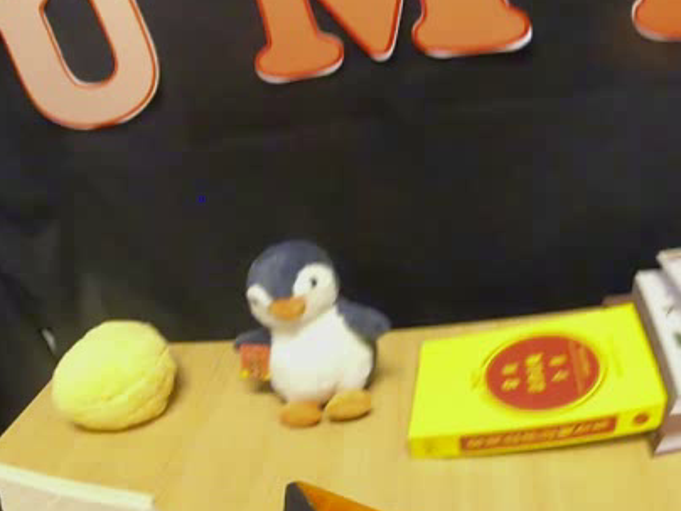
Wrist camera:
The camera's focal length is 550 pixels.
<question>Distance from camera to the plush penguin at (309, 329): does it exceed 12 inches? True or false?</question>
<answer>true</answer>
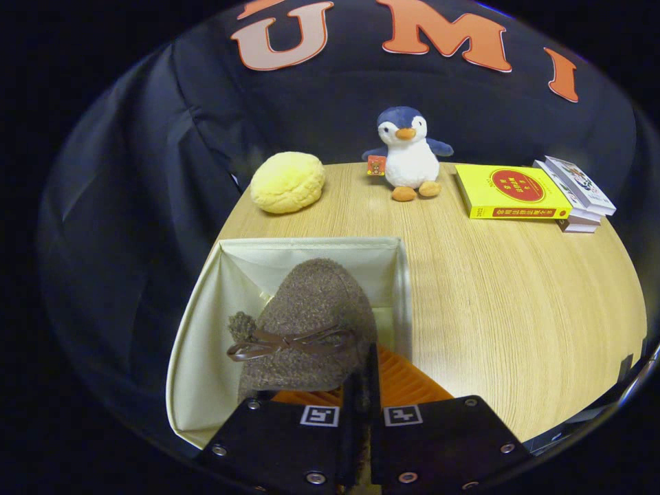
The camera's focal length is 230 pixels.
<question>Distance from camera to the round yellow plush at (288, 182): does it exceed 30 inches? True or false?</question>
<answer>false</answer>
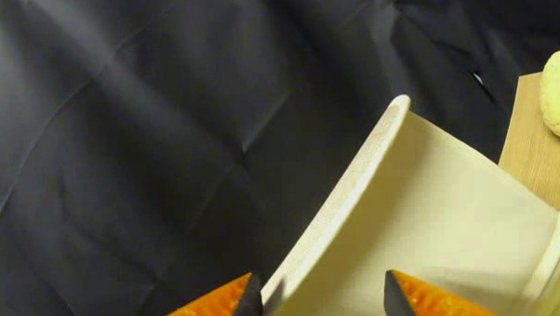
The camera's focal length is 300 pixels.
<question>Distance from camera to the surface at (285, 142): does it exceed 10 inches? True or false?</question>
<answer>true</answer>
